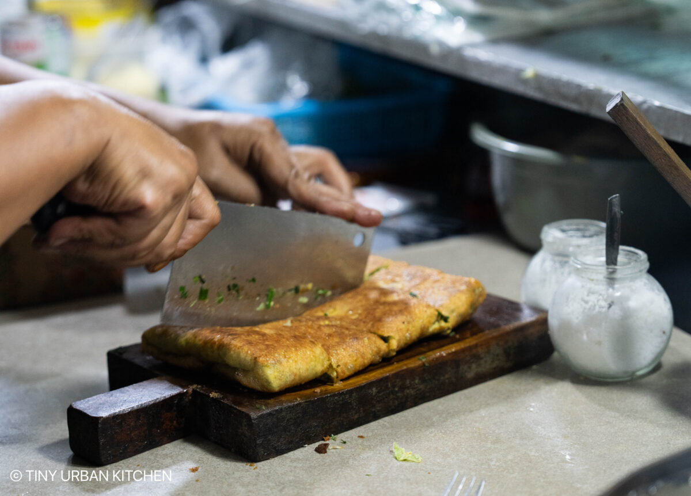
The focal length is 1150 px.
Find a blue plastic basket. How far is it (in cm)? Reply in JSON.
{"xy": [363, 116], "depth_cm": 127.1}
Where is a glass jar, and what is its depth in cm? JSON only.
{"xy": [611, 316], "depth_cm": 73.0}
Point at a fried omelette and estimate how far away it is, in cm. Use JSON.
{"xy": [327, 329], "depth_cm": 73.6}
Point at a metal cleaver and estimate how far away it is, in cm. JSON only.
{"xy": [265, 267], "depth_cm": 76.8}
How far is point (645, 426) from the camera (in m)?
0.71
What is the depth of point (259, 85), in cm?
134.2
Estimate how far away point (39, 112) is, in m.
0.58
